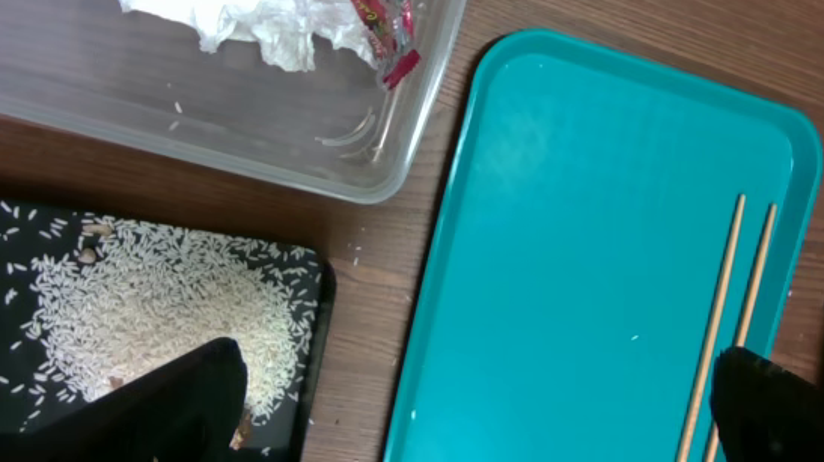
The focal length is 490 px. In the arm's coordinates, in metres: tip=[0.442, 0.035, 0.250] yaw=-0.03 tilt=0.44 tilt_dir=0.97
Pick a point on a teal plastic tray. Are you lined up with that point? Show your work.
Teal plastic tray: at (615, 151)
Going straight down, the gripper lands at: (389, 207)
Error right in the picture ≈ 0.171 m
Error up in the picture ≈ 0.040 m
Picture right, in the arm's axes = (cos(yaw), sin(yaw)) = (cos(-0.03), sin(-0.03)) = (1.000, -0.030)
Picture up, in the arm's axes = (-sin(yaw), cos(yaw)) = (0.030, 1.000)
Move = error right * picture right + error up * picture up = 0.171 * (1.000, -0.030) + 0.040 * (0.030, 1.000) = (0.172, 0.035) m
New position = tip + move = (0.442, 0.035) + (0.172, 0.035) = (0.614, 0.070) m
Distance to move = sqrt(0.172^2 + 0.035^2) = 0.176 m
Lined up (within 0.02 m)? 0.176 >= 0.02, so no
